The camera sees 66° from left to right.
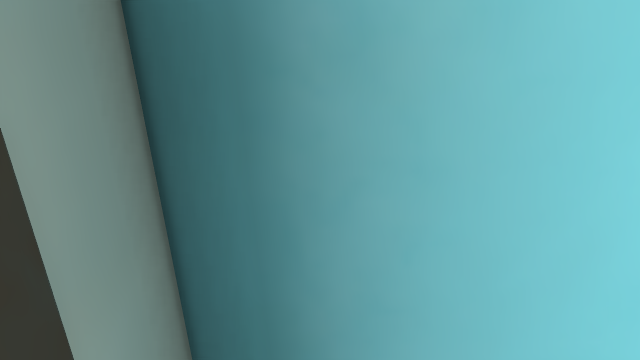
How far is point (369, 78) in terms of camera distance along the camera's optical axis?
24.0 centimetres

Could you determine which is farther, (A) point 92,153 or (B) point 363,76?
(B) point 363,76

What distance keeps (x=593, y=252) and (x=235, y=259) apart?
20.0 centimetres

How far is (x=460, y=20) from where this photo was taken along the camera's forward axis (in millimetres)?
228

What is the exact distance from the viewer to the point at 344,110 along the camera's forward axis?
0.807ft

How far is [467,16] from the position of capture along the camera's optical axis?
0.747 feet

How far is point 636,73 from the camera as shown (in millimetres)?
236

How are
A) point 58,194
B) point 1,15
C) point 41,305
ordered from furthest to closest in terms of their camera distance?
point 58,194, point 1,15, point 41,305

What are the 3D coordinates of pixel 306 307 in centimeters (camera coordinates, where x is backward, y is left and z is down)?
(-29.3, 0.8, 7.6)

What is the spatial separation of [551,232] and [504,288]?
0.042m

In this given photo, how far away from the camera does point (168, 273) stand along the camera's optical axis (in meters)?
0.275

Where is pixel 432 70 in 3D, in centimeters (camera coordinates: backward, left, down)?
(-23.8, -5.4, -5.3)

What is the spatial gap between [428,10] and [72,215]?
0.568 ft

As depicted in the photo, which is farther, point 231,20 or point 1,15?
point 231,20

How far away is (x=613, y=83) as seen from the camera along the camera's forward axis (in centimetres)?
23.8

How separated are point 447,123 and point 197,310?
0.180 metres

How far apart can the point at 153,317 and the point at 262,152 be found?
10.0 cm

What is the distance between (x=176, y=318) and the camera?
0.934ft

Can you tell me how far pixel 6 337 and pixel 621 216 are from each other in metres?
0.280

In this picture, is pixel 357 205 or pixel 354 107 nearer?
pixel 354 107

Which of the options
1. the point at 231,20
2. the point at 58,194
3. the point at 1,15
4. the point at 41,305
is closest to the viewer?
the point at 41,305

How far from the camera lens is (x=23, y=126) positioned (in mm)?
154

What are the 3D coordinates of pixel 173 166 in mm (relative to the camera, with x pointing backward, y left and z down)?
(-260, 77, -7)
